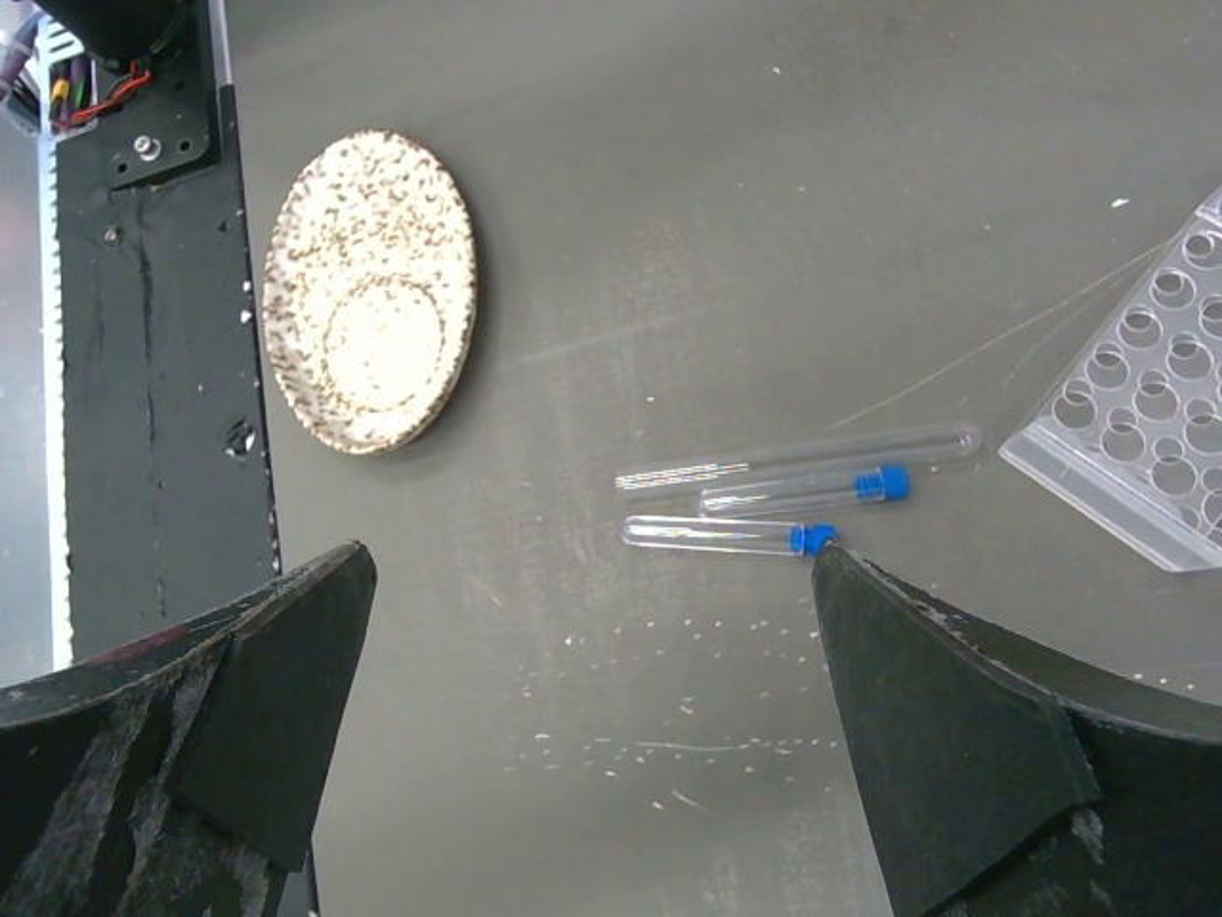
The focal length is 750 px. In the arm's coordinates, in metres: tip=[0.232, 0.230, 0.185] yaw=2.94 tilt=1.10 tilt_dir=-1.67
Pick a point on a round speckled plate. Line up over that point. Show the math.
Round speckled plate: at (371, 256)
Where the gripper would land: (673, 598)
Offset right in the image ≈ -0.150 m
Offset up in the image ≈ 0.167 m
Image right, in the arm's axes = (cos(yaw), sin(yaw)) = (cos(2.94), sin(2.94)) = (-0.980, 0.200)
Image up, in the arm's axes = (-sin(yaw), cos(yaw)) = (-0.200, -0.980)
Move = offset right × image right + offset up × image up = -0.150 × (-0.980, 0.200) + 0.167 × (-0.200, -0.980) = (0.114, -0.194) m
Target = tip + move = (0.232, 0.230) + (0.114, -0.194) = (0.346, 0.036) m
Length of the move = √(0.114² + (-0.194)²) = 0.225 m
Already lined up (within 0.02 m)? 0.225 ≥ 0.02, so no
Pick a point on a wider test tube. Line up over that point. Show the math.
Wider test tube: at (919, 447)
Where the gripper would land: (673, 598)
Offset right in the image ≈ 0.102 m
Offset up in the image ≈ 0.061 m
Image right, in the arm's axes = (cos(yaw), sin(yaw)) = (cos(2.94), sin(2.94)) = (-0.980, 0.200)
Image up, in the arm's axes = (-sin(yaw), cos(yaw)) = (-0.200, -0.980)
Move = offset right × image right + offset up × image up = 0.102 × (-0.980, 0.200) + 0.061 × (-0.200, -0.980) = (-0.112, -0.039) m
Target = tip + move = (0.232, 0.230) + (-0.112, -0.039) = (0.120, 0.191) m
Length of the move = √((-0.112)² + (-0.039)²) = 0.119 m
Already lined up (within 0.02 m)? 0.119 ≥ 0.02, so no
